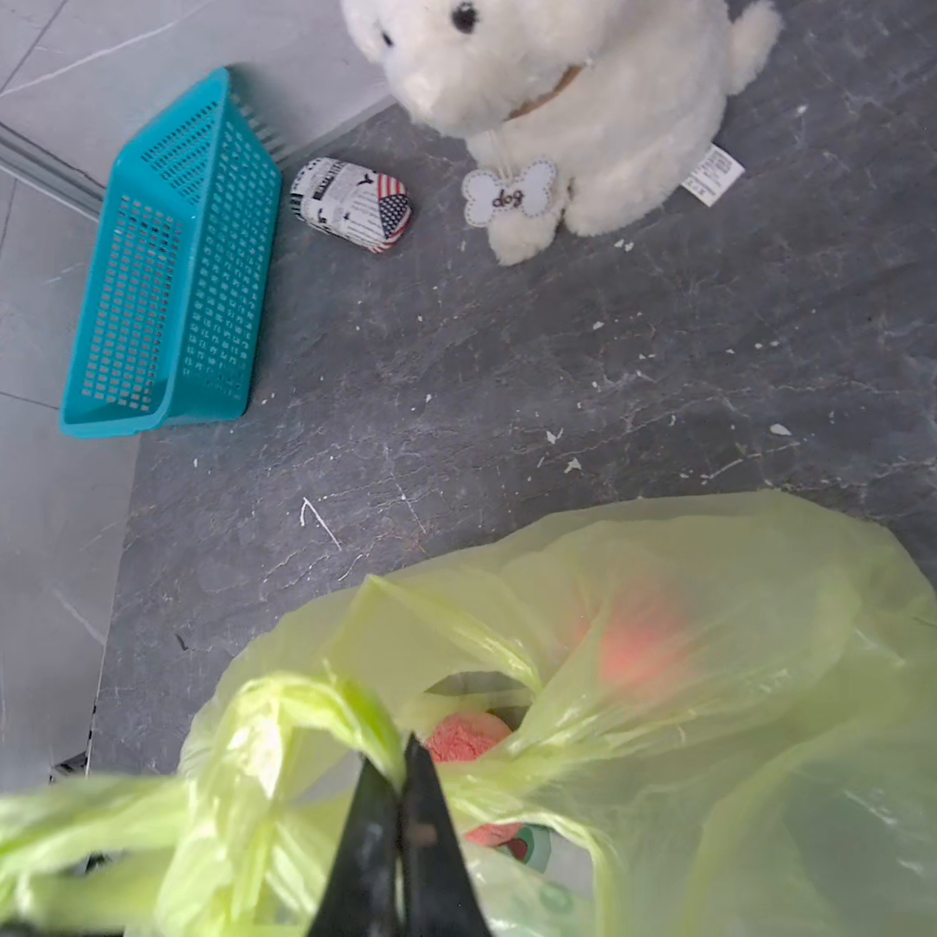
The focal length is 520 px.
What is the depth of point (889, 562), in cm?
23.8
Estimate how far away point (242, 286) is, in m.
0.553
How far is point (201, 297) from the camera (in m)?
0.503
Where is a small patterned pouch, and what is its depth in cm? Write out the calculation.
Pixel: (350, 201)
Edge pixels: (337, 236), (364, 167)
Size in the image = sqrt((364 - 337)^2 + (236 - 167)^2) = 74 px
Physical size ≈ 6.3 cm
Distance from the camera = focal length * physical size / size in the image = 520 * 6.3 / 74 = 44.3 cm
